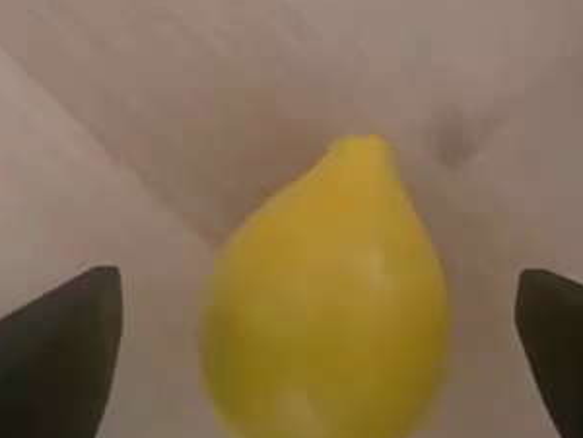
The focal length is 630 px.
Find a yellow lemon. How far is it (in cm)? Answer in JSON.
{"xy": [323, 316], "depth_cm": 9.9}
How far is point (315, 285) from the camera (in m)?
0.101
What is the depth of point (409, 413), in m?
0.103
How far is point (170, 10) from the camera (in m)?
0.137
